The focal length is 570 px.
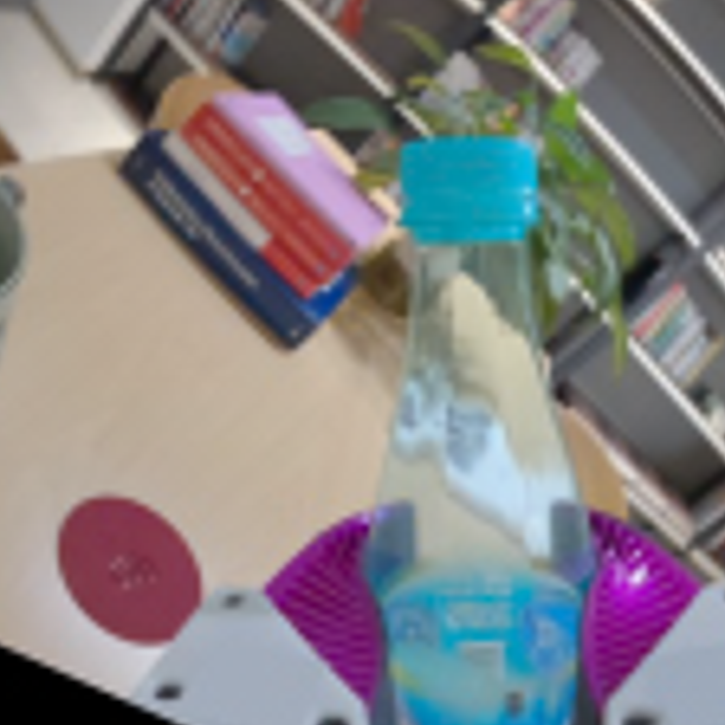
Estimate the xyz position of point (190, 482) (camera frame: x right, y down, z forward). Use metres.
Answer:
(-0.116, 0.081, 0.361)

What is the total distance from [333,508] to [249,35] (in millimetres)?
2103

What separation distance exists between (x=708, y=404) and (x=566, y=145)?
6.158ft

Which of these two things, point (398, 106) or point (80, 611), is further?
point (398, 106)

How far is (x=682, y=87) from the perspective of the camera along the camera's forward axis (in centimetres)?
168.4

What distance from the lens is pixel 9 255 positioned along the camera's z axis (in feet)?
0.848

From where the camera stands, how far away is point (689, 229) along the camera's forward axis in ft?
5.374

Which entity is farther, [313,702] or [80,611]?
[80,611]

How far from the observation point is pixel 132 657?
24.6 cm

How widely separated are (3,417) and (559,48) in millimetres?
1961

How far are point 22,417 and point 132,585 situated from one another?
0.373 feet

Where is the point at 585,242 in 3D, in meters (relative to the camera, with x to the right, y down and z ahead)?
(0.284, -0.151, 0.675)

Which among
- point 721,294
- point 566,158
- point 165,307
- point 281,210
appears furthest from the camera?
point 721,294

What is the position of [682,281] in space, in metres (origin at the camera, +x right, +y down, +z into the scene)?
(1.256, -0.298, 1.967)

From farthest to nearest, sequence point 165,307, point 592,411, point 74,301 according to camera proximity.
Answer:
point 592,411 > point 165,307 > point 74,301

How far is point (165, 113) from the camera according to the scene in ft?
2.381

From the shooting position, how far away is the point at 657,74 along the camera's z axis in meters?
1.694

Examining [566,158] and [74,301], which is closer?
[74,301]

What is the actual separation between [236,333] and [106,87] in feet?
7.189

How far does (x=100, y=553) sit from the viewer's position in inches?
10.80

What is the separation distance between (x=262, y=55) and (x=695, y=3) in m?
1.756

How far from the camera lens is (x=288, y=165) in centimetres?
50.4

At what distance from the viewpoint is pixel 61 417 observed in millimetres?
313
